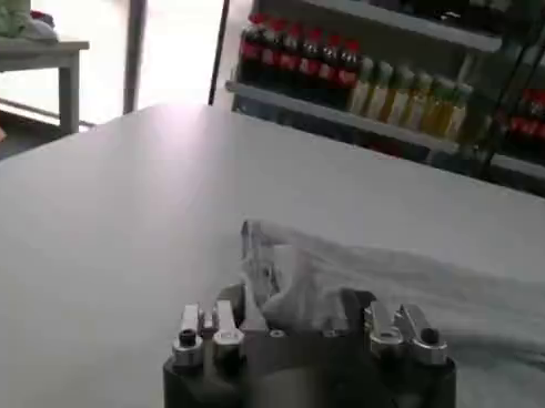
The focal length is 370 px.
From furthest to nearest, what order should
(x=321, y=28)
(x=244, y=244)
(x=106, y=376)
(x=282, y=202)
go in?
(x=321, y=28)
(x=282, y=202)
(x=244, y=244)
(x=106, y=376)

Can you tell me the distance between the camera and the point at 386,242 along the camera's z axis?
35.1cm

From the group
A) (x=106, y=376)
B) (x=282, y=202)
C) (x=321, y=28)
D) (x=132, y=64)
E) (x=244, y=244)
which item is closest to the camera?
(x=106, y=376)

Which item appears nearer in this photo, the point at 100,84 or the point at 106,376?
the point at 106,376

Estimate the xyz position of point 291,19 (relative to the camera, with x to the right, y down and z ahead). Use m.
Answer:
(0.081, -0.783, 1.556)

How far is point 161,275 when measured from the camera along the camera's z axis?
0.776 feet

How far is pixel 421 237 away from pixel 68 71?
1053 millimetres

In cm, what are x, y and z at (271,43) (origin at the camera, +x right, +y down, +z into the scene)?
(-0.3, -57.3, 131.5)

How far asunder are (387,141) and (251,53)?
65.6cm

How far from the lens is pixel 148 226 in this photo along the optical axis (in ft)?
0.927

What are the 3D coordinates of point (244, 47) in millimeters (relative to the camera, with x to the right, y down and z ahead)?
(-99, -564, 1322)

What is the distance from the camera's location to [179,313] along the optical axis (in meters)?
0.211

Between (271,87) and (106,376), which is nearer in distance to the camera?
(106,376)

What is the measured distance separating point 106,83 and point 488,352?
7.599 feet

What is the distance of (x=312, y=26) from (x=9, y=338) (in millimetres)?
1629

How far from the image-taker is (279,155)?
20.08 inches

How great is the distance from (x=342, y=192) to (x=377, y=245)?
0.114m

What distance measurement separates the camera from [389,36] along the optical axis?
5.091 feet

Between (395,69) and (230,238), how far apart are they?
126.8 centimetres

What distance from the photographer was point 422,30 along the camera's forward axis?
4.077 feet

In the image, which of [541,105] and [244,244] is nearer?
[244,244]

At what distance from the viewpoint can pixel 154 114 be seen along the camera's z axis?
545mm

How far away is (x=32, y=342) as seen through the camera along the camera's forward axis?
0.173 meters
